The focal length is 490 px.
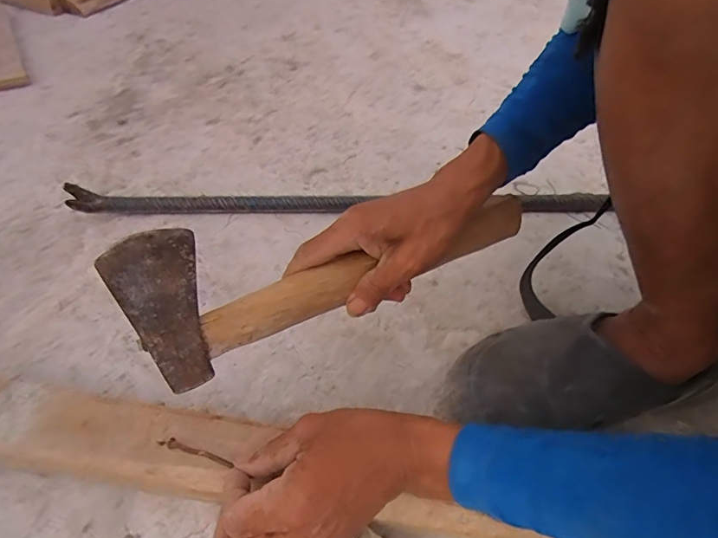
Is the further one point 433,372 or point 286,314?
point 433,372

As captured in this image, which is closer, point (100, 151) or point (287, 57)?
point (100, 151)

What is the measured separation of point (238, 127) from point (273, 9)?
1.480 ft

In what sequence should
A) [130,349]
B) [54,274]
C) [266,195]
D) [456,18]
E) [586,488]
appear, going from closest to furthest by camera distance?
1. [586,488]
2. [130,349]
3. [54,274]
4. [266,195]
5. [456,18]

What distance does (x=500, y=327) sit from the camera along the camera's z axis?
0.51 metres

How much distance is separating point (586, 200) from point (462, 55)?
43.6 centimetres

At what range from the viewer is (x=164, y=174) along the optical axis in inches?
25.18

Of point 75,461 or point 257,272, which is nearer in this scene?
point 75,461

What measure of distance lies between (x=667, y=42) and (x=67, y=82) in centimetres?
84.9

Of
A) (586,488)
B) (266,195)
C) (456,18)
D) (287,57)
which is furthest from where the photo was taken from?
(456,18)

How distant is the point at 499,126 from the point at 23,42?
87.1 cm

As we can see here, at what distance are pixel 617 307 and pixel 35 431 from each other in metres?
0.56

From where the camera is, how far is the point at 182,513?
375 millimetres

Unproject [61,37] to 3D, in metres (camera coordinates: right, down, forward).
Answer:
(-0.534, -0.415, 0.865)

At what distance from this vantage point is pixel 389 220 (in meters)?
0.35

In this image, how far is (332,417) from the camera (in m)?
0.33

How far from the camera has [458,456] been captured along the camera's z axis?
0.975ft

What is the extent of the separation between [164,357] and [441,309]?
0.29 metres

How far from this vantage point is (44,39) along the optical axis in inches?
33.78

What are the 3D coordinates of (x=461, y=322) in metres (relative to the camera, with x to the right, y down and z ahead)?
(0.108, 0.056, 0.510)

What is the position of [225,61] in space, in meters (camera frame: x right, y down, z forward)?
(-0.235, -0.364, 0.849)

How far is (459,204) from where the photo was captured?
1.185 ft

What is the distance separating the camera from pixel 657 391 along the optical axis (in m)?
0.41
